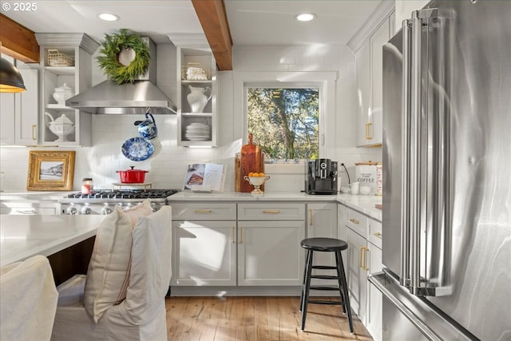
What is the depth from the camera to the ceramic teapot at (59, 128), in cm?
359.8
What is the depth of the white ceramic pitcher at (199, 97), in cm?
366.4
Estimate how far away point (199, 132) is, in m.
3.592
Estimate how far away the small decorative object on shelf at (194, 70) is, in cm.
359.6
